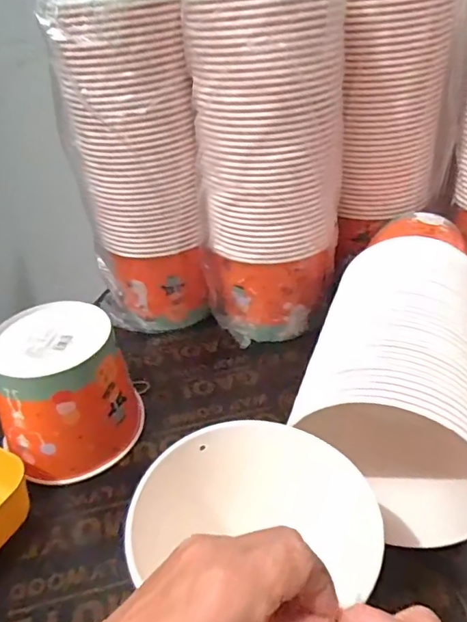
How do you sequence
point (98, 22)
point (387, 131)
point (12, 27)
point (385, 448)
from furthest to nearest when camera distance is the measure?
point (12, 27) → point (387, 131) → point (98, 22) → point (385, 448)

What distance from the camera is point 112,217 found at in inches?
25.50

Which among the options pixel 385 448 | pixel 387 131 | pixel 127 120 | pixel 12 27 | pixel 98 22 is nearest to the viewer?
pixel 385 448

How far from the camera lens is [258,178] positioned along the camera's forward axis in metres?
0.589

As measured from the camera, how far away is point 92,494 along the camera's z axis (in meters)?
0.511

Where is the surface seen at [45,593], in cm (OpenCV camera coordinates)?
(-16.5, 24.8, 43.4)

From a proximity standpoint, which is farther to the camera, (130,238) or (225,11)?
(130,238)

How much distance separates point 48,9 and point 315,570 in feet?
1.873

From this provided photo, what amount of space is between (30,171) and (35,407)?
959mm

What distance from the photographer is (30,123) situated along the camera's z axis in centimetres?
120.1

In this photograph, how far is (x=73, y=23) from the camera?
1.693ft

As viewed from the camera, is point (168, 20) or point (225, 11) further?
point (168, 20)

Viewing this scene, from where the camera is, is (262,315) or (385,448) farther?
(262,315)

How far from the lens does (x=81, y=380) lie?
49.0 centimetres

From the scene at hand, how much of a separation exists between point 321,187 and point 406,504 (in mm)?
353

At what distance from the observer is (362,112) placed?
0.630m

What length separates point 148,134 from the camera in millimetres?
591

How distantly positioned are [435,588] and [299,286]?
368 millimetres

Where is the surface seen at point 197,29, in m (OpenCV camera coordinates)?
(-0.036, -0.286, 0.509)

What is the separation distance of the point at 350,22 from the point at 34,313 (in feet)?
1.586

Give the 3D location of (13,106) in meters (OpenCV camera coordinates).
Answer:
(-0.514, -0.476, 1.147)

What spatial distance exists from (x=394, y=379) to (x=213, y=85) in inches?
14.11

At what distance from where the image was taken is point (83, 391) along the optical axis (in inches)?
19.42
